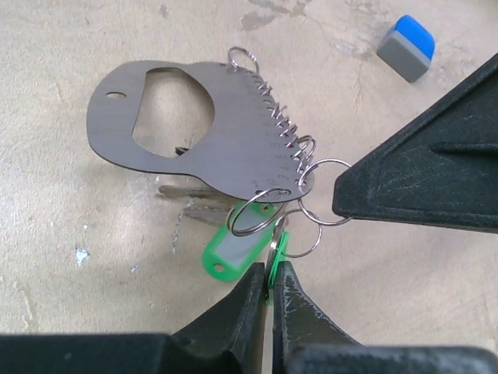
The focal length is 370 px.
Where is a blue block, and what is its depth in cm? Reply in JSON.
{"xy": [407, 46], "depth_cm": 29.9}
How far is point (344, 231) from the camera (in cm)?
22.9
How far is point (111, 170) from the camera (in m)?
0.176
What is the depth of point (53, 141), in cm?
16.8
